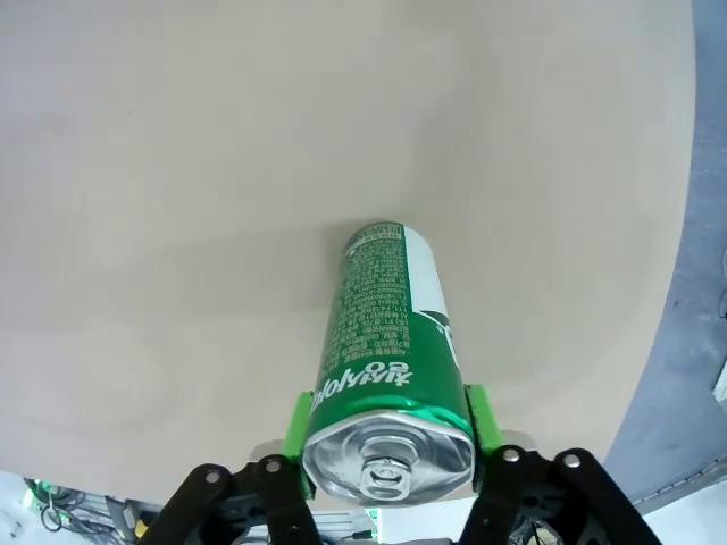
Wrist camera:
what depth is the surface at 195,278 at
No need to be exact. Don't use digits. two hundred forty-five millimetres
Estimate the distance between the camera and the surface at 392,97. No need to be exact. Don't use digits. one hundred eighty-five millimetres
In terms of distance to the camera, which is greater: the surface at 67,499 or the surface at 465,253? the surface at 67,499
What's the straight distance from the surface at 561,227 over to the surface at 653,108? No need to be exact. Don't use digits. ninety millimetres
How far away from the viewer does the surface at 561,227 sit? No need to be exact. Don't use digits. two hundred seven millimetres
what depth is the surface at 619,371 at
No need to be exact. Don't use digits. two hundred fifty-three millimetres
